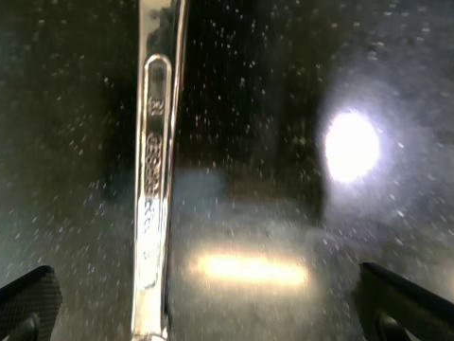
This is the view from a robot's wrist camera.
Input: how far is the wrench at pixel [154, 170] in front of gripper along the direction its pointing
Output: 32 millimeters
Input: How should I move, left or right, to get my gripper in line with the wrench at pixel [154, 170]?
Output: left
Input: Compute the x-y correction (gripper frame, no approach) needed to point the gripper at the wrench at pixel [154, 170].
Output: left 19 millimeters / up 24 millimeters
